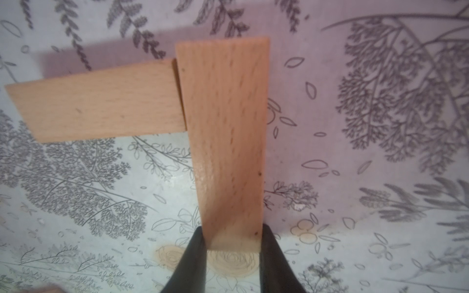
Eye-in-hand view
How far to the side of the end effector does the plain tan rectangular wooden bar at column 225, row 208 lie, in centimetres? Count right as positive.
-0.3

